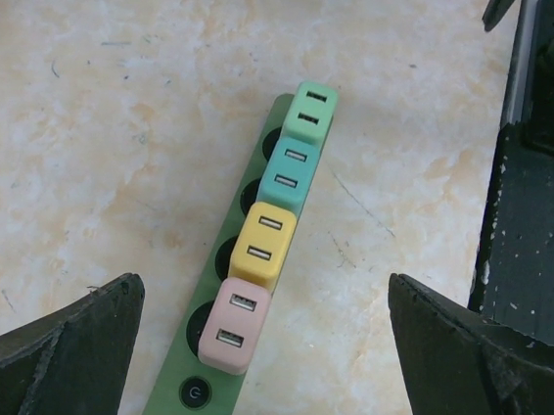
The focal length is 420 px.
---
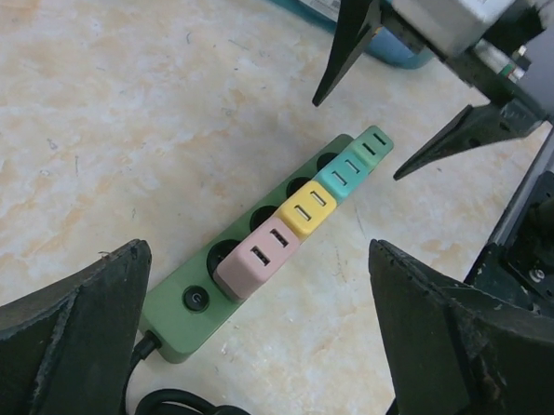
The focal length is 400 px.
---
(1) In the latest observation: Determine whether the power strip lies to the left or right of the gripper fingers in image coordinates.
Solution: left
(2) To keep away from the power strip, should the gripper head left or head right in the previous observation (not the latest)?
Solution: right
